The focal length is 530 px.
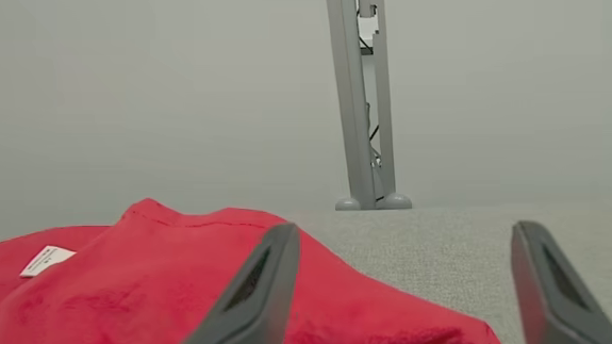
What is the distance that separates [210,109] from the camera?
0.746 meters

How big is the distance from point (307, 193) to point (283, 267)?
673mm

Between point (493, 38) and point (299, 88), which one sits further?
point (299, 88)

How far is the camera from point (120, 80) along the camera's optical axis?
754mm

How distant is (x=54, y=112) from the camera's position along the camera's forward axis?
79.0 centimetres

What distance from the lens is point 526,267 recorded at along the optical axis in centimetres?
9.0

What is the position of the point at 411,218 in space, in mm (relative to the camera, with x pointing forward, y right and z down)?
(432, 88, 39)

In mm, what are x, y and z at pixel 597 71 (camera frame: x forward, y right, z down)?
(623, 370, -130)

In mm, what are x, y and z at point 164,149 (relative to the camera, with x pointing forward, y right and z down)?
(782, -194, -31)

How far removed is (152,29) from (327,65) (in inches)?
8.89

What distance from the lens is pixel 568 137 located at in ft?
2.172

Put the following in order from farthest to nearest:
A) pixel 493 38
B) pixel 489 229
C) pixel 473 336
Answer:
pixel 493 38 → pixel 489 229 → pixel 473 336

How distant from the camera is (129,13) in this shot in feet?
2.347

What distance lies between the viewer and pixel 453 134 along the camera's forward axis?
2.288ft

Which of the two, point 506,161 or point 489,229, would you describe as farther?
point 506,161

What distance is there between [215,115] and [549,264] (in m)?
0.685

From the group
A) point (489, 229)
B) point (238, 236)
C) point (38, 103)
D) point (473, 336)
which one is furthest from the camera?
point (38, 103)

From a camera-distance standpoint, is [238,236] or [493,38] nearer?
[238,236]

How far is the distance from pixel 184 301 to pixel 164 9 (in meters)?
0.520

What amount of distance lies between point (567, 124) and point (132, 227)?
553 millimetres

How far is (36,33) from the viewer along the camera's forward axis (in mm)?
750

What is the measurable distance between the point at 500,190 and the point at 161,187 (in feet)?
1.606

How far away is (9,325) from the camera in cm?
27.8
